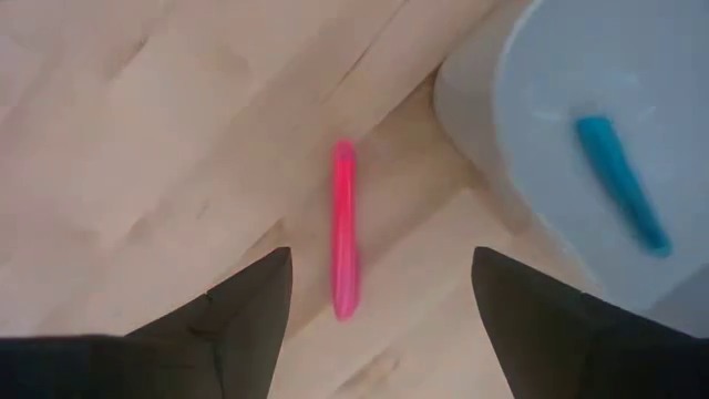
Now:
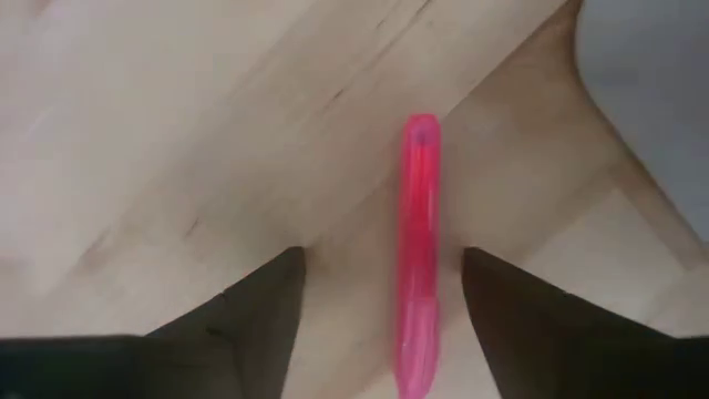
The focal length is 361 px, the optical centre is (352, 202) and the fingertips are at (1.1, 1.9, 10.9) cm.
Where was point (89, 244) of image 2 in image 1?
[136, 218]
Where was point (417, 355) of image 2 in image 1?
[345, 294]
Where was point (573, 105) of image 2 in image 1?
[435, 136]
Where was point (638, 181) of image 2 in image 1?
[478, 181]
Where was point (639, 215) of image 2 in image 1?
[481, 202]
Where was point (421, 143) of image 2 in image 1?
[343, 159]
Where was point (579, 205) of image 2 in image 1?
[443, 197]
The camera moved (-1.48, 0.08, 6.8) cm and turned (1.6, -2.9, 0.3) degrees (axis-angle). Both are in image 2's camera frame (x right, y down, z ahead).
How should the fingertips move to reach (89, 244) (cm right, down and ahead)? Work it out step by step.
Same point in image 1: (136, 218)
Lens distortion: small
Without the rotation = (136, 218) rotated by (-1.6, 2.9, -0.3) degrees = (160, 229)
Disparity in x = 160 − 89 = 71 px
Pixels from centre = 160 − 352 = -192 px
Depth = (focal length × move right − pixels from centre × move ahead) ÷ disparity = (361 × (-1.48) − (-192) × 6.8) ÷ 71 = (-534.28 − (-1305.6)) ÷ 71 = 771.32 ÷ 71 = 10.9 cm
Right of the camera ≈ -8.1 cm
Down from the camera ≈ 1.3 cm
From the fingertips = (right, down, depth) − fingertips = (-8.1, 1.3, 10.9) − (1.1, 1.9, 10.9) = (-9.2, -0.6, 0.0) cm
Is that point where the fingertips would close? no
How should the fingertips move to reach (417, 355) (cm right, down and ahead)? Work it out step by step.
Same point in image 1: (345, 294)
Lens distortion: small
Without the rotation = (345, 294) rotated by (-1.6, 2.9, -0.3) degrees = (364, 305)
Disparity in x = 364 − 417 = -53 px
Pixels from centre = 364 − 352 = 12 px
Depth = (focal length × move right − pixels from centre × move ahead) ÷ disparity = (361 × (-1.48) − 12 × 6.8) ÷ (-53) = (-534.28 − 81.6) ÷ (-53) = -615.88 ÷ (-53) = 11.6 cm
Right of the camera = (x − centre x) × depth ÷ focal length = (417 − 352) × 11.6 ÷ 361 = 2.1 cm
Down from the camera = (y − centre y) × depth ÷ focal length = (355 − 202) × 11.6 ÷ 361 = 4.9 cm
From the fingertips = (right, down, depth) − fingertips = (2.1, 4.9, 11.6) − (1.1, 1.9, 10.9) = (1.0, 3.0, 0.7) cm
Is that point where the fingertips would close? no
